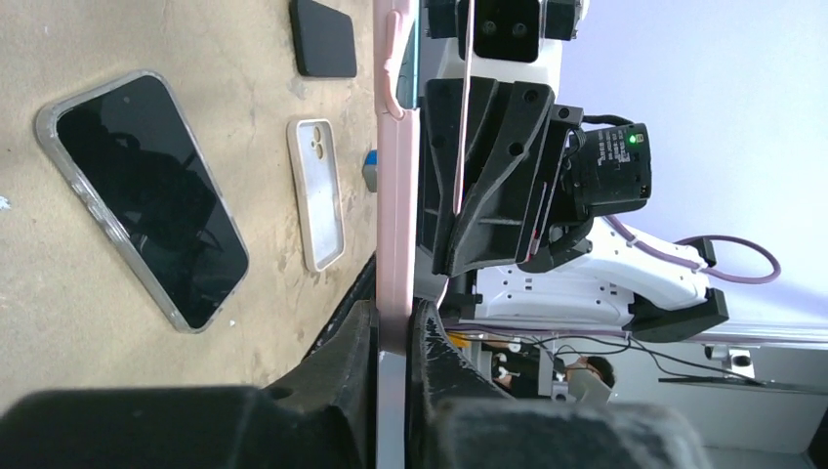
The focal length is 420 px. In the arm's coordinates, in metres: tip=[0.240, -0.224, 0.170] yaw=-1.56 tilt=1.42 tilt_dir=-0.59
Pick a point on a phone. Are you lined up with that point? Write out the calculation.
Phone: at (116, 139)
Spot straight below the gripper: (48, 302)
Error right in the picture ≈ 0.015 m
Error up in the picture ≈ 0.081 m
Picture right, in the arm's axes = (cos(yaw), sin(yaw)) = (cos(-1.56), sin(-1.56)) = (0.011, -1.000)
Picture up, in the arm's axes = (-sin(yaw), cos(yaw)) = (1.000, 0.011)
Move = error right × picture right + error up × picture up = 0.015 × (0.011, -1.000) + 0.081 × (1.000, 0.011) = (0.081, -0.014) m
Target = tip + move = (0.240, -0.224) + (0.081, -0.014) = (0.321, -0.238) m
Length of the move = √(0.081² + (-0.014)²) = 0.082 m
Lined up (within 0.02 m)? 0.082 ≥ 0.02, so no
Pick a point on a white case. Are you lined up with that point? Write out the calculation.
White case: at (311, 149)
Spot straight below the gripper: (48, 302)
Error right in the picture ≈ 0.230 m
Error up in the picture ≈ 0.149 m
Picture right, in the arm's axes = (cos(yaw), sin(yaw)) = (cos(-1.56), sin(-1.56)) = (0.011, -1.000)
Picture up, in the arm's axes = (-sin(yaw), cos(yaw)) = (1.000, 0.011)
Move = error right × picture right + error up × picture up = 0.230 × (0.011, -1.000) + 0.149 × (1.000, 0.011) = (0.152, -0.228) m
Target = tip + move = (0.240, -0.224) + (0.152, -0.228) = (0.392, -0.452) m
Length of the move = √(0.152² + (-0.228)²) = 0.274 m
Lined up (within 0.02 m)? 0.274 ≥ 0.02, so no
